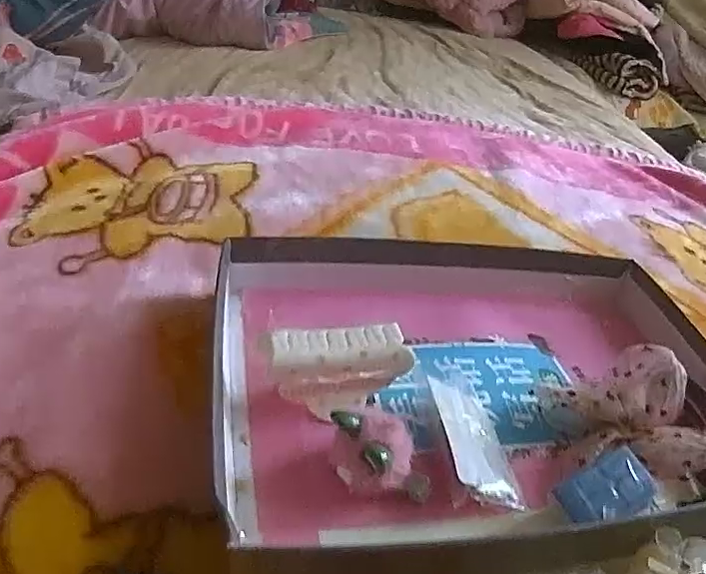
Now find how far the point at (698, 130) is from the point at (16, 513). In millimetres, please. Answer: 1801
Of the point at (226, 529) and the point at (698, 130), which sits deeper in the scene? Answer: point at (698, 130)
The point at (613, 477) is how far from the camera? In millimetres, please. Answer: 250
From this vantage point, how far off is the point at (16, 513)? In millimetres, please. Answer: 231
